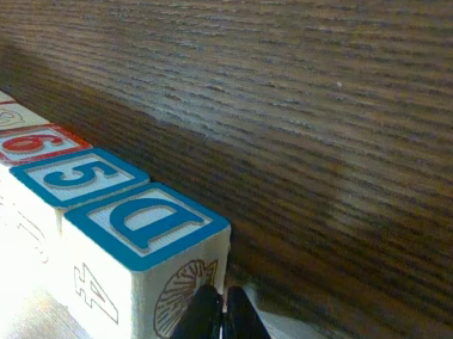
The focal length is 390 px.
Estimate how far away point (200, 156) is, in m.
0.099
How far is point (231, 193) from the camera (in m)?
0.095
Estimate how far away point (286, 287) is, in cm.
9.0
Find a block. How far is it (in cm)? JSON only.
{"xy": [146, 240], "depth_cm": 8.5}
